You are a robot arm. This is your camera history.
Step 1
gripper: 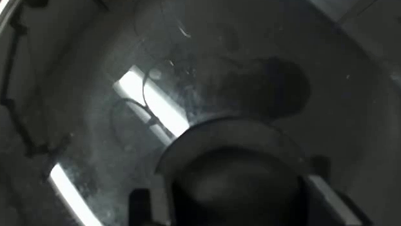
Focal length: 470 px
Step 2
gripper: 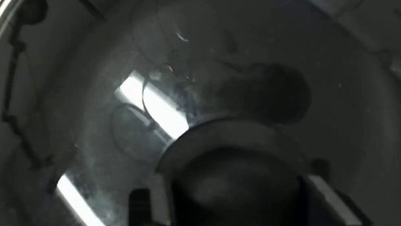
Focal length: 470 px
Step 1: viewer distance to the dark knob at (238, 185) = 16.2 centimeters
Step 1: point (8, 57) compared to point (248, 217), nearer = point (248, 217)
